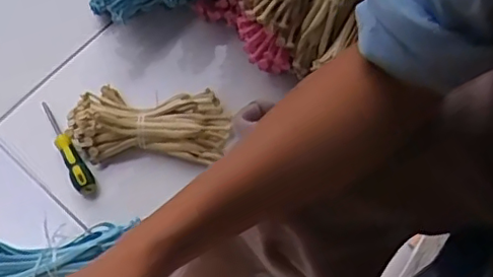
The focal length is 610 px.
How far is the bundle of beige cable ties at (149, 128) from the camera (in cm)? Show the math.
Edges: (68, 124), (233, 126)
True size: about 23.2 cm
Size in pixels = sqrt((233 - 68)^2 + (126 - 124)^2) = 165 px
Depth = focal length * true size / size in pixels = 610 * 23.2 / 165 = 85.8 cm
